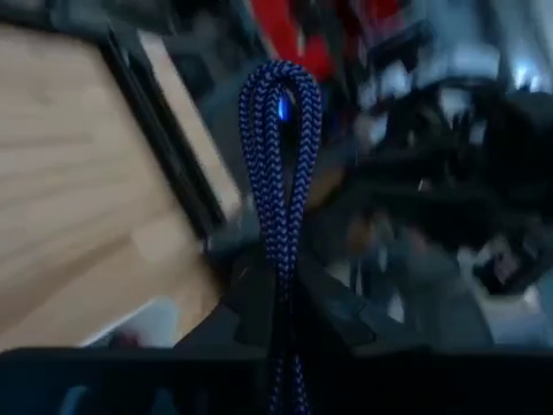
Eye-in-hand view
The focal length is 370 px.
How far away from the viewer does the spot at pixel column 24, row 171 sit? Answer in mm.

~316 mm

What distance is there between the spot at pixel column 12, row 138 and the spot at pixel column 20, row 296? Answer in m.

~0.145 m

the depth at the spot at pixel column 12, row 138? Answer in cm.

~31.7 cm

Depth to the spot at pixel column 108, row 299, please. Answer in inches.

~13.4 in

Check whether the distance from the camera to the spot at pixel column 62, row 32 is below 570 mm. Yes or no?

yes

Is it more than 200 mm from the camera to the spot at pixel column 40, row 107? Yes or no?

yes

